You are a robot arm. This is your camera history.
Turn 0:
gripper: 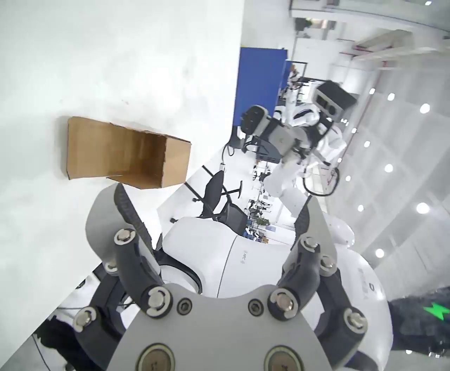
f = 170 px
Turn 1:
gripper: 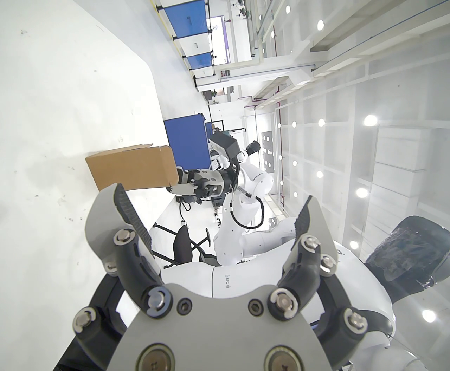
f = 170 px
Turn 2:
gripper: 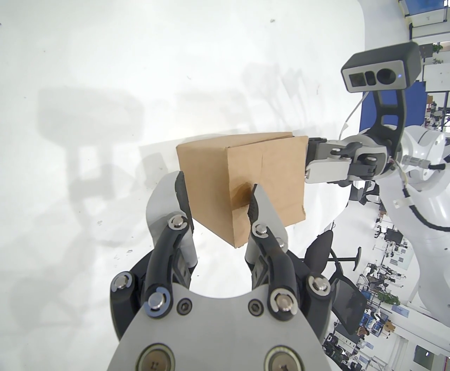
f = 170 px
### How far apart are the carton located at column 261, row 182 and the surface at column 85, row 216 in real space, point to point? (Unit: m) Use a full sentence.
The segment joining the carton located at column 261, row 182 and the surface at column 85, row 216 has a length of 0.148 m.

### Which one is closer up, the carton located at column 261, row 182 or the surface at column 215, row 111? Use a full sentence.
In this photo, of the carton located at column 261, row 182 and the surface at column 215, row 111, the one closer to the camera is the carton located at column 261, row 182.

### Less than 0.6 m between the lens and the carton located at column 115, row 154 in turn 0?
yes

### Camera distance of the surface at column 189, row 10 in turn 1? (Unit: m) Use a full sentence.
The estimated depth of the surface at column 189, row 10 in turn 1 from the camera is 3.501 m.

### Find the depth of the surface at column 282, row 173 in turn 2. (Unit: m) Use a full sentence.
From where the picture was taken, the surface at column 282, row 173 in turn 2 is about 0.146 m away.

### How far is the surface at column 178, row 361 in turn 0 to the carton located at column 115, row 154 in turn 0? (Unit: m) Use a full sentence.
The surface at column 178, row 361 in turn 0 and the carton located at column 115, row 154 in turn 0 sit about 0.281 m from each other.

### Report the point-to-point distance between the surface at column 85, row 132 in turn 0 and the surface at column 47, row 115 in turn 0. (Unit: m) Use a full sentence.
The straight-line distance between the surface at column 85, row 132 in turn 0 and the surface at column 47, row 115 in turn 0 is 0.042 m.

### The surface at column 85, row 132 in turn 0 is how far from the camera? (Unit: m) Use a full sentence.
Seen from the camera, the surface at column 85, row 132 in turn 0 lies at a depth of 0.207 m.

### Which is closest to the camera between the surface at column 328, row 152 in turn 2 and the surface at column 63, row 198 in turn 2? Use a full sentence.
Looking at the surface at column 328, row 152 in turn 2 and the surface at column 63, row 198 in turn 2, what sits nearer the lens is the surface at column 63, row 198 in turn 2.

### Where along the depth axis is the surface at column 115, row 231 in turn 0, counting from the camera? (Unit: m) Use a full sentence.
The depth of the surface at column 115, row 231 in turn 0 is 0.078 m.

